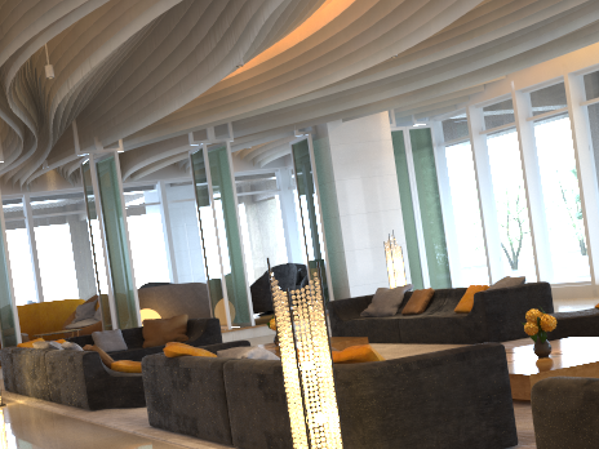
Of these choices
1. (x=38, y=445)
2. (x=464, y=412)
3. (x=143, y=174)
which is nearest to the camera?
(x=464, y=412)

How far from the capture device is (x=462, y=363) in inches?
236

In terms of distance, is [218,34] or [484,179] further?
[484,179]

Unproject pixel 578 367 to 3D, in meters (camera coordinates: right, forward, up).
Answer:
(1.86, 7.63, -0.95)

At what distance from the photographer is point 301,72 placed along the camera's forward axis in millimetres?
15640

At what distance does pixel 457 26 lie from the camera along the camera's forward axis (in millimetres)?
14284

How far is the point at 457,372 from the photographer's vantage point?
19.6ft

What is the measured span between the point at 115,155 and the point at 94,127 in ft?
2.01

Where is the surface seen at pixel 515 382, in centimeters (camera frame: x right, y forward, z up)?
(143, 761, -105)

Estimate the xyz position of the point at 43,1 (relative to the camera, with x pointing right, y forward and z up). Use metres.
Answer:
(-2.20, 9.87, 1.91)

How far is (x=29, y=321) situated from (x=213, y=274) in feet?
14.7

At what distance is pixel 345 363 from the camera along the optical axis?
6195 mm

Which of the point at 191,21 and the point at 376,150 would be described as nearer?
the point at 191,21

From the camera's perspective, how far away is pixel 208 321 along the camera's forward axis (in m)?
15.2

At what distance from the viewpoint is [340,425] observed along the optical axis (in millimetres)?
5159

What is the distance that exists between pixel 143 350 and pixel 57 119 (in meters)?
4.04

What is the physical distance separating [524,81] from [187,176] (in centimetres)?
990

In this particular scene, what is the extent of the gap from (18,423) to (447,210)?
12422 millimetres

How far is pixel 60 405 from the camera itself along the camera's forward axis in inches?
467

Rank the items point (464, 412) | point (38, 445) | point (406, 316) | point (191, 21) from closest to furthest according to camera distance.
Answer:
point (464, 412)
point (38, 445)
point (191, 21)
point (406, 316)

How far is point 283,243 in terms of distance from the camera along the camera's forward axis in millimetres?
27993

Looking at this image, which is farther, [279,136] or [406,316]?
[279,136]

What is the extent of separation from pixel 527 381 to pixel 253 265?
66.6ft
